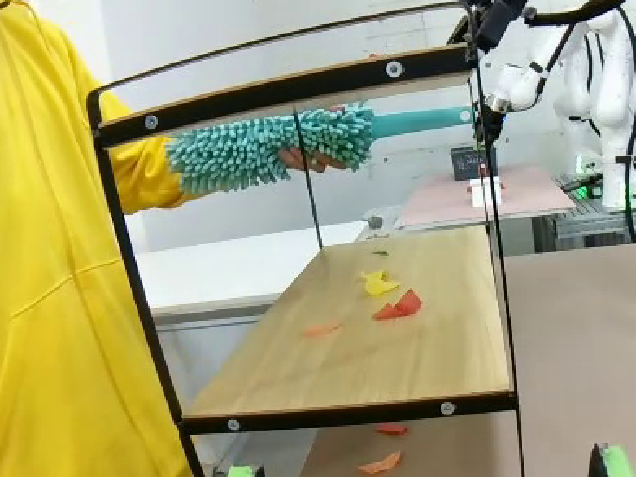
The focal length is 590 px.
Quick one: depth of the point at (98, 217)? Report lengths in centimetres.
62.5 centimetres
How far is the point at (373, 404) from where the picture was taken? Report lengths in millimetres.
314 millimetres
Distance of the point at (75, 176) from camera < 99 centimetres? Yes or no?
yes
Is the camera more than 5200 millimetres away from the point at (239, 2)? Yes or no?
no
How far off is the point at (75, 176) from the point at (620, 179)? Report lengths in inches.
69.1 inches
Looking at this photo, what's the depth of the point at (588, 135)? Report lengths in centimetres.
249.4 centimetres
